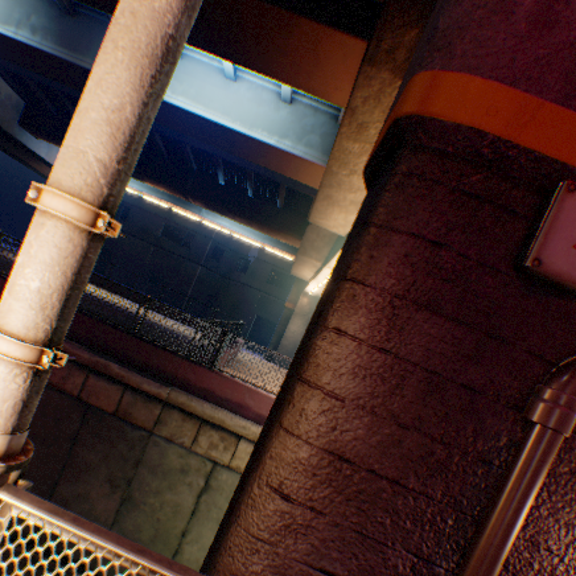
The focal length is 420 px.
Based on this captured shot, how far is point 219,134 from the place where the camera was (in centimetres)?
1366

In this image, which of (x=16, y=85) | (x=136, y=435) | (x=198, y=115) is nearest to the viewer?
(x=136, y=435)

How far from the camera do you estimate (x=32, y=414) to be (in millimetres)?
1210

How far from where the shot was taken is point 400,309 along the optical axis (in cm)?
299

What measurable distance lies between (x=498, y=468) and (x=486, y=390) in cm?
54

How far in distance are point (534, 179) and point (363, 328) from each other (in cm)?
147

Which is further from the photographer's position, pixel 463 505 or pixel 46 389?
pixel 46 389

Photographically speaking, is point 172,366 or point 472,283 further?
point 172,366

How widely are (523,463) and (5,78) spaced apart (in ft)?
91.6

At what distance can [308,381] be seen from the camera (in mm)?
3019

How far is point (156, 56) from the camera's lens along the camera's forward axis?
124 cm

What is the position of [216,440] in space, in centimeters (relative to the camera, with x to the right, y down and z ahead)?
(-209, 441, 1157)

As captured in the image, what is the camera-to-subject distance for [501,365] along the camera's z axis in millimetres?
2983

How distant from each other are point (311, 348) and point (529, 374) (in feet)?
4.79

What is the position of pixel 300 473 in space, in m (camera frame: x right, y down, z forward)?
(0.08, 1.32, 2.88)

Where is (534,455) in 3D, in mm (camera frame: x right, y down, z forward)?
(1468, 1021, 2614)

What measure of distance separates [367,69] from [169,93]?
8232 mm

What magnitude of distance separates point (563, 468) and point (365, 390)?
4.64 ft

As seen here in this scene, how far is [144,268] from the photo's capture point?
146 ft

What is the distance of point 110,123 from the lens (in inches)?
47.1

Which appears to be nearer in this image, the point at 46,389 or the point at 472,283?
the point at 472,283

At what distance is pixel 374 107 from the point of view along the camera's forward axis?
752 centimetres

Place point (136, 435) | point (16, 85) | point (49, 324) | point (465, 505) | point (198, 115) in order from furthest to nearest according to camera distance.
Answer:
1. point (16, 85)
2. point (198, 115)
3. point (136, 435)
4. point (465, 505)
5. point (49, 324)
